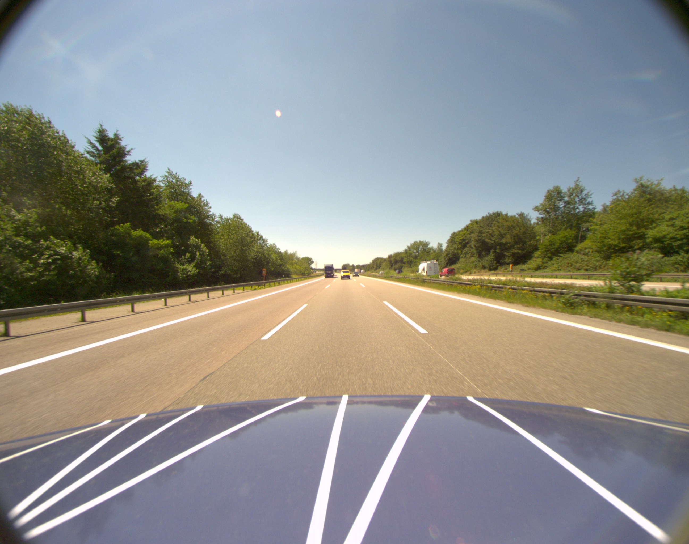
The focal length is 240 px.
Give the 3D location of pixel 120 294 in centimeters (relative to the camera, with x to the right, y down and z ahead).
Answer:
(-1670, 144, 1794)

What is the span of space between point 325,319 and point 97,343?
6.19m

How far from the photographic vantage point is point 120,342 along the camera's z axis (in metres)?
6.57

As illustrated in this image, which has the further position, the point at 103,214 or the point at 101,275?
the point at 103,214

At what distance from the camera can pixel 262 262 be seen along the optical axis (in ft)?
140

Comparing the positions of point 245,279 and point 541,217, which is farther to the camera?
point 541,217

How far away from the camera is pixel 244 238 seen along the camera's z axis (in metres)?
33.4

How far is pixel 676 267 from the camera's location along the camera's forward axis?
72.9 ft

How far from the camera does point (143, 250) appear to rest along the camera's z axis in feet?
64.8

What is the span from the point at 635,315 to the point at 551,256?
131 feet

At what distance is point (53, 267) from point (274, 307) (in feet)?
37.5

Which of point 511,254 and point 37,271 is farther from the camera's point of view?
point 511,254

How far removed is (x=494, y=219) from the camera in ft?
168

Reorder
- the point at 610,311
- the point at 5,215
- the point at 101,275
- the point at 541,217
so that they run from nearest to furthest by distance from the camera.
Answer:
the point at 610,311 < the point at 5,215 < the point at 101,275 < the point at 541,217

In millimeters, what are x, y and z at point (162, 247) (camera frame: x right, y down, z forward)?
(-15464, -2261, 20405)

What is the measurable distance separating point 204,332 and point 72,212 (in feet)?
55.3

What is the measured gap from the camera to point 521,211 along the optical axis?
44629mm

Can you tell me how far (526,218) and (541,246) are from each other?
7.38 m

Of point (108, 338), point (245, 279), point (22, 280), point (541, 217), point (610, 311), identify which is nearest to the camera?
point (108, 338)

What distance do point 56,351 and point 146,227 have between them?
70.3ft

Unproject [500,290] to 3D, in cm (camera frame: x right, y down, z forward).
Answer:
(811, 83, 1272)

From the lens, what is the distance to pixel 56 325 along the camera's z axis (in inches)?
353

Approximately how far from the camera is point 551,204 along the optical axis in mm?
40541
